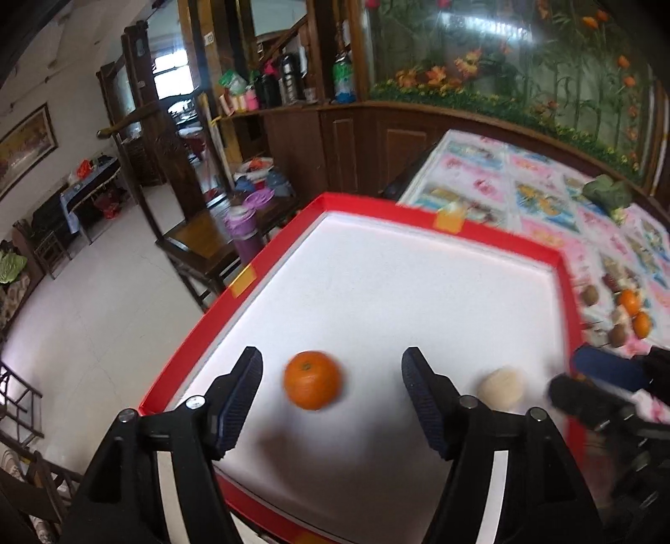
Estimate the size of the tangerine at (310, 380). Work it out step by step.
Actual size ≈ 3.1 cm
Endpoints: (283, 380), (342, 380)
Size in the image = 342 - 283 = 59 px
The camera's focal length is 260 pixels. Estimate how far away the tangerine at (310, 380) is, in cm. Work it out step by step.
Depth = focal length * actual size / size in the image = 260 * 3.1 / 59 = 13.7 cm
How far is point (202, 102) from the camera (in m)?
1.41
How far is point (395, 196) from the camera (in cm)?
31.7
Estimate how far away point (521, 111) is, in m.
0.82
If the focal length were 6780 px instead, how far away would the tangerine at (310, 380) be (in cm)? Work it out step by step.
Depth = focal length * actual size / size in the image = 6780 * 3.1 / 59 = 356.2 cm
